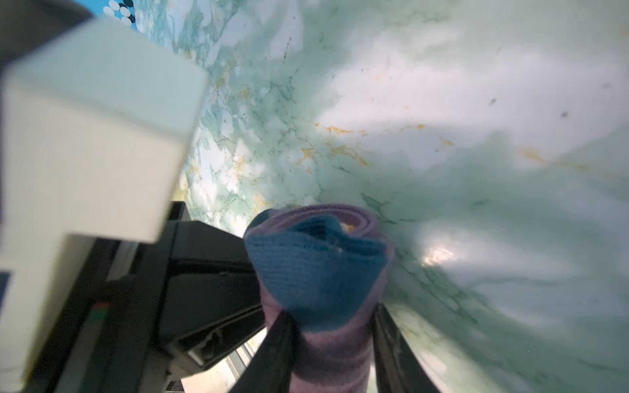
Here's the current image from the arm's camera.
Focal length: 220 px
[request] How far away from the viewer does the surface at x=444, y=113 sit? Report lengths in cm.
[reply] Depth: 8.2 centimetres.
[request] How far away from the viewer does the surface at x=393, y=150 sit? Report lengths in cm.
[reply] Depth: 9.8 centimetres.
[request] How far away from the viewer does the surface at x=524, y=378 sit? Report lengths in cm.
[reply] Depth: 7.6 centimetres.
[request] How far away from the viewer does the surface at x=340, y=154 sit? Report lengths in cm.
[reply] Depth: 11.9 centimetres.
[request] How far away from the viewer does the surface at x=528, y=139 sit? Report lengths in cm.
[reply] Depth: 6.7 centimetres.
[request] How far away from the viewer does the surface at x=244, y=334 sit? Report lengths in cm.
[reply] Depth: 11.7 centimetres.
